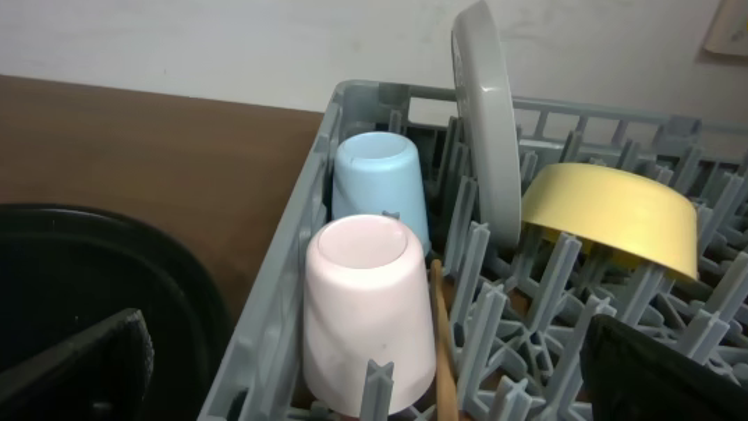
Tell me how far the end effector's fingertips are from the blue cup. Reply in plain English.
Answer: From the end effector fingertips to the blue cup it is 0.204 m.
